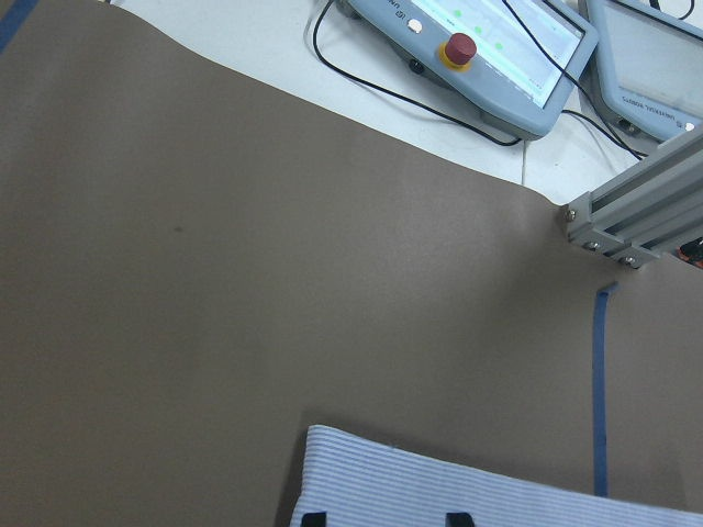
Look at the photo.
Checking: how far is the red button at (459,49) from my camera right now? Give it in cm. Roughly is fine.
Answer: 49 cm
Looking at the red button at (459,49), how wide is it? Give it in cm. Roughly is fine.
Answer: 3 cm
